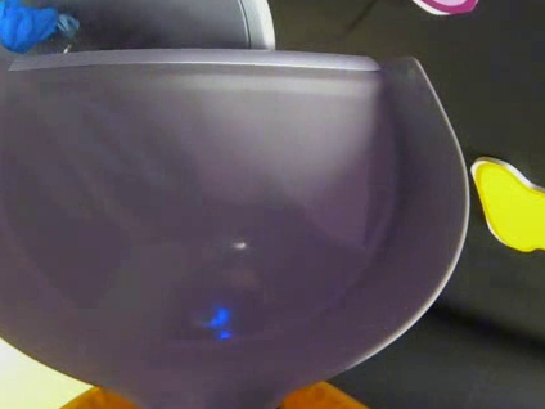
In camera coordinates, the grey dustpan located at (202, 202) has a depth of 16.2 cm.
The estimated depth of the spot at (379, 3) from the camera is 24.0 cm.
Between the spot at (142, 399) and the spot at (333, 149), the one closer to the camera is the spot at (142, 399).
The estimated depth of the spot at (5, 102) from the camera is 14.3 cm.
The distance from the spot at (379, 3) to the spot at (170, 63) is 16.7 cm.
